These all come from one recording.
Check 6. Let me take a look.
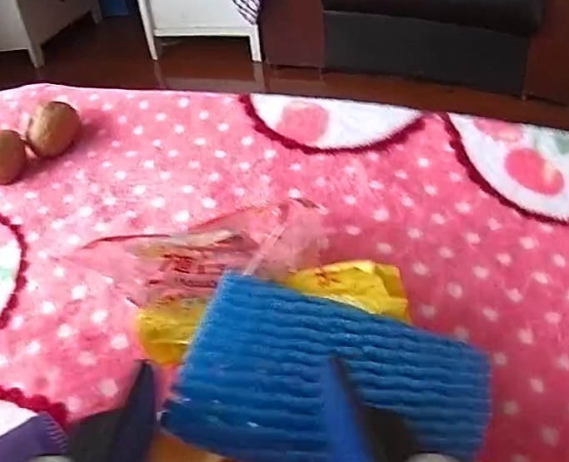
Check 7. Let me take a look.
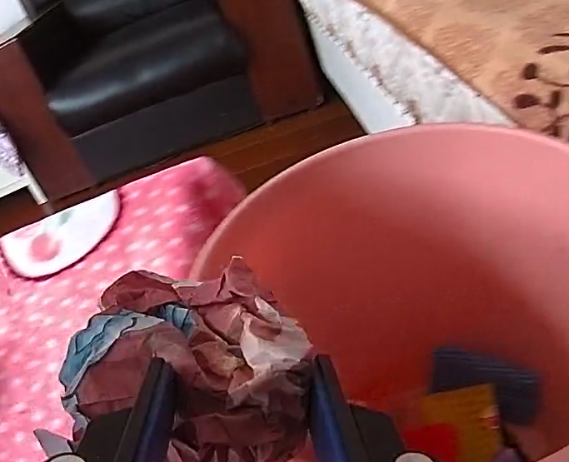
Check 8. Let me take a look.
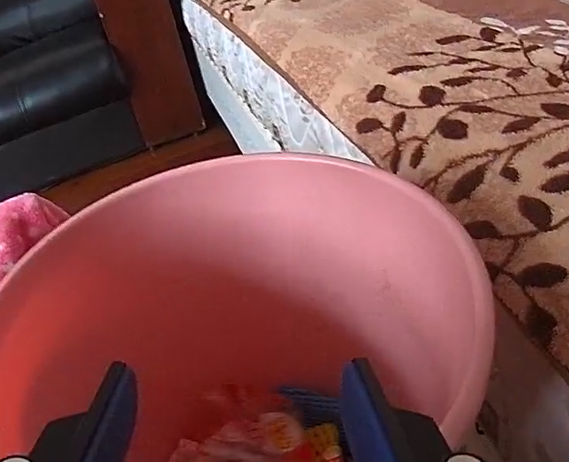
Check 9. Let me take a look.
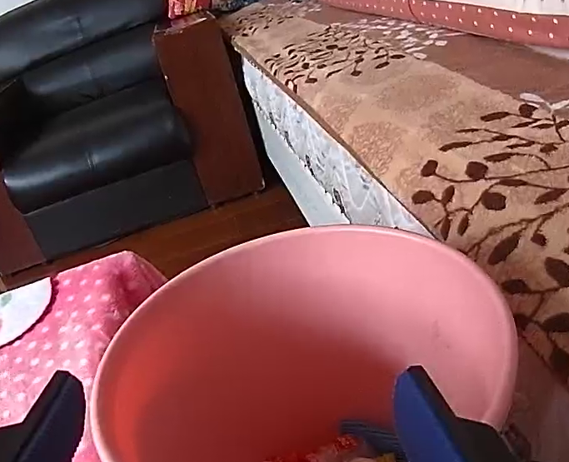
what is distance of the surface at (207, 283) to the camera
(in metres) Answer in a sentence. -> The camera is 0.337 metres from the surface at (207, 283).
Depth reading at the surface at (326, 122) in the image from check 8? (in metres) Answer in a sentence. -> I'd estimate 0.467 metres.
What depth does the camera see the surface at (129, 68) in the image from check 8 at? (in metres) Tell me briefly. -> About 1.253 metres.
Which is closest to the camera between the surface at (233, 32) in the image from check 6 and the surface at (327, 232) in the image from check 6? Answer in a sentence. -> The surface at (327, 232) in the image from check 6 is nearer the lens.
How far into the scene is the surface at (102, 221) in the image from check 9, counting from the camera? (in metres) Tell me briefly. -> About 1.436 metres.
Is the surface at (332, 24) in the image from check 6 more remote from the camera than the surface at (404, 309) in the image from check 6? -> Yes
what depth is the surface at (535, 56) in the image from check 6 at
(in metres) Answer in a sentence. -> It's 1.132 metres away.
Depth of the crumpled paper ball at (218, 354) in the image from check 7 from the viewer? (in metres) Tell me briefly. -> Depth: 0.114 metres.
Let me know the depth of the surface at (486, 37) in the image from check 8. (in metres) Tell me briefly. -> About 0.384 metres.
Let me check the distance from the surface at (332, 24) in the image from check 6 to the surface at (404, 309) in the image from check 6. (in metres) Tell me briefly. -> Best guess: 1.232 metres.
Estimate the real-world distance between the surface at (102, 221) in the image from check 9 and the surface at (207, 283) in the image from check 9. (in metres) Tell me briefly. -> Roughly 1.200 metres in a straight line.
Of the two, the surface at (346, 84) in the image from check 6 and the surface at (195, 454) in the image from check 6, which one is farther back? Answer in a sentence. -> That would be the surface at (346, 84) in the image from check 6.
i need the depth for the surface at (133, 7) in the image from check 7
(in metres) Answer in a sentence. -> I'd say 1.544 metres.
